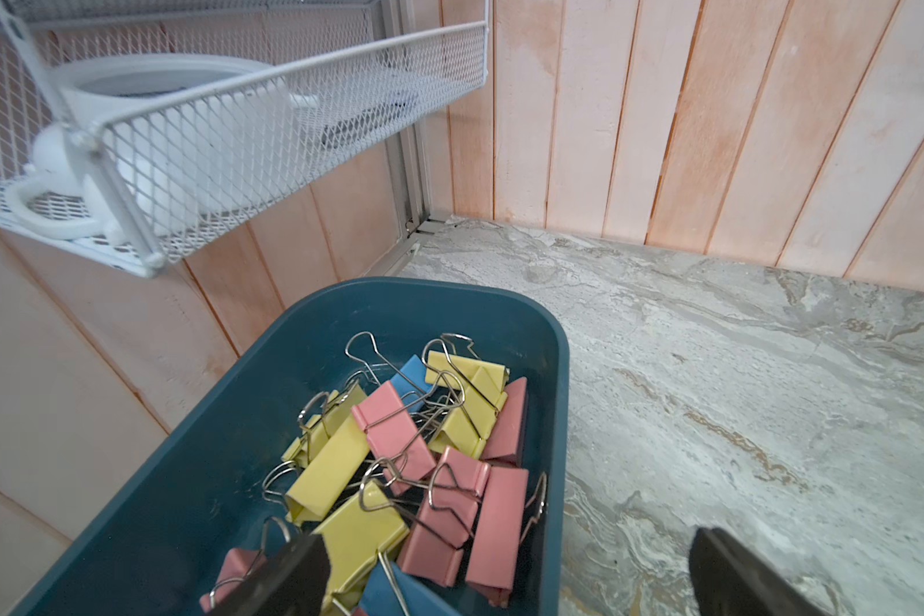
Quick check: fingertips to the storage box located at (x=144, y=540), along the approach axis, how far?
About 3.9 centimeters.
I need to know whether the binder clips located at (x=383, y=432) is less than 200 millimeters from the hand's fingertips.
Yes.
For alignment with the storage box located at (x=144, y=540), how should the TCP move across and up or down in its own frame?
14.5 centimeters left and 5.3 centimeters down.
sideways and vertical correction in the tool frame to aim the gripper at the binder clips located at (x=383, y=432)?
6.7 centimeters left and 5.5 centimeters down.
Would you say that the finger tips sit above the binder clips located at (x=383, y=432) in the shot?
No.
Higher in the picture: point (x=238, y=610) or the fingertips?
The fingertips.
